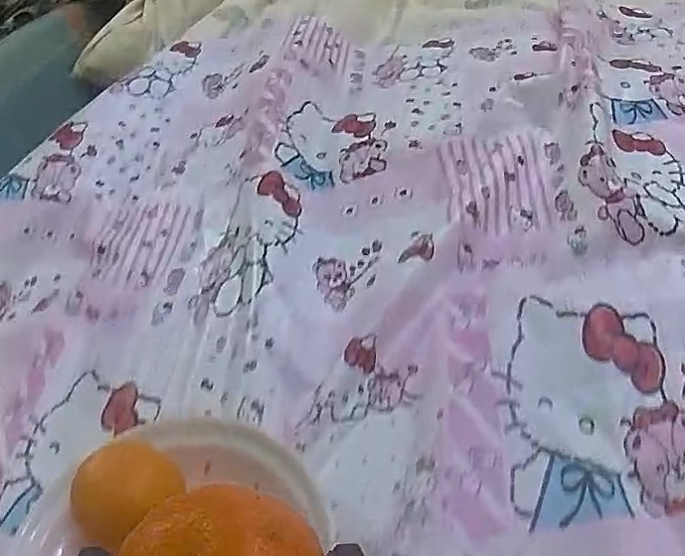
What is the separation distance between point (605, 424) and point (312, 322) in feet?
0.64

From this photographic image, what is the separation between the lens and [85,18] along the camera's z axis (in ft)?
2.75

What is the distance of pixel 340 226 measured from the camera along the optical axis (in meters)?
0.47

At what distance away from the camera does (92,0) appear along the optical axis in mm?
851

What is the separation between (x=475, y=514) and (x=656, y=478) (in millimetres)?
91

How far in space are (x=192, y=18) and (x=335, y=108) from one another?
38.0cm

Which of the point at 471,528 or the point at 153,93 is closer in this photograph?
the point at 471,528

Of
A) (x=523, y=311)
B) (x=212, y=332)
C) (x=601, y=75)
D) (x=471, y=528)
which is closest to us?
(x=471, y=528)

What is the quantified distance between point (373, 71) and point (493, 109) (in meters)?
0.24

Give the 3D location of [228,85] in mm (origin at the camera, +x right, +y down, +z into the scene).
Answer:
(-120, -222, 669)

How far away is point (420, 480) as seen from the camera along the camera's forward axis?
281mm

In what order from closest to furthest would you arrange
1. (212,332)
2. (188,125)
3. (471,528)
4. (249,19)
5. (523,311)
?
(471,528) < (523,311) < (212,332) < (188,125) < (249,19)

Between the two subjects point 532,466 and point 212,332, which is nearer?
point 532,466

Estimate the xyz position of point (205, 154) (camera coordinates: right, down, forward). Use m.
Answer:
(-0.129, -0.124, 0.586)

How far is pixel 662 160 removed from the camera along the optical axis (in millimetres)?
408

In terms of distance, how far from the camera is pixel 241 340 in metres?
0.39

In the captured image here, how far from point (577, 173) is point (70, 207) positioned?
1.435 feet

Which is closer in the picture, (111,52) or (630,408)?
(630,408)

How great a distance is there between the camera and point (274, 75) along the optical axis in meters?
0.60

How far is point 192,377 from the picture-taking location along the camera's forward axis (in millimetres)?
387

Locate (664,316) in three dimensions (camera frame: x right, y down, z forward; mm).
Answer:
(183, 12, 313)

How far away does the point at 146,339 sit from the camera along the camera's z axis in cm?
42.7

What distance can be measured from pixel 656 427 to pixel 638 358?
0.136ft
